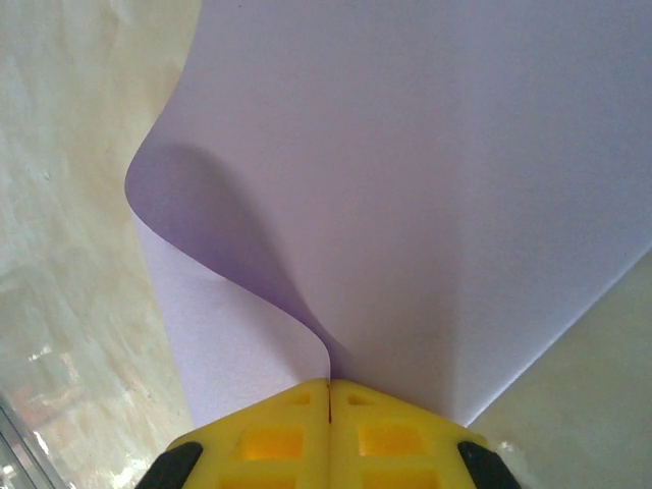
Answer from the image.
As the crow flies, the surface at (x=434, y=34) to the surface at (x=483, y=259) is 1.5 inches.
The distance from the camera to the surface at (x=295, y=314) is 3.7 inches.
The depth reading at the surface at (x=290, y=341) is 3.8 inches.
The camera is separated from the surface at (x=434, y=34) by 2.5 inches.
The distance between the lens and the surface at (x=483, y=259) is 2.7 inches.
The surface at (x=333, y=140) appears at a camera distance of 3.1 inches.
